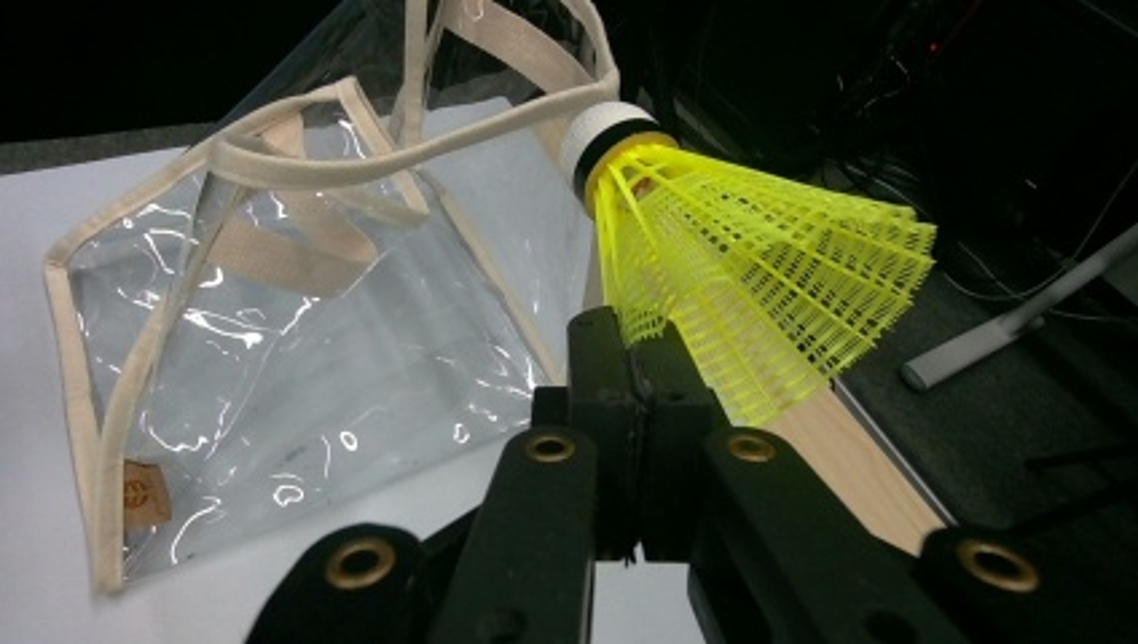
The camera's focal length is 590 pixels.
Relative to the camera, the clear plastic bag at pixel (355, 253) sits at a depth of 11.7 inches.
